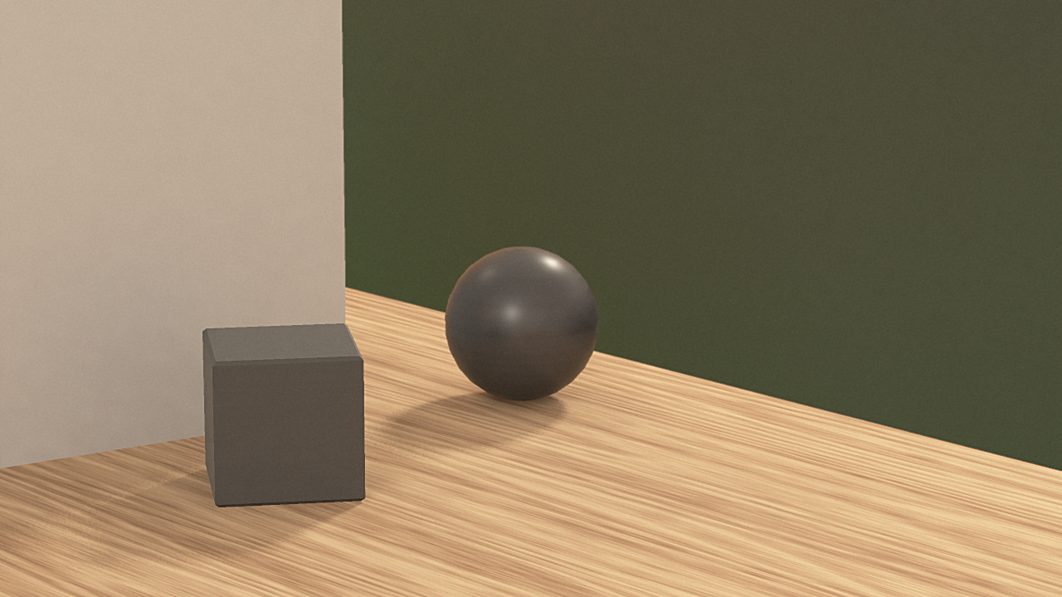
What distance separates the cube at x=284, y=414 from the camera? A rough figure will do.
91 centimeters
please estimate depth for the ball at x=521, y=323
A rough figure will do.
100 centimeters
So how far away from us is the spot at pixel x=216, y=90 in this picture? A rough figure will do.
97 centimeters
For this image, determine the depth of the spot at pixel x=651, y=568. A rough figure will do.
86 centimeters
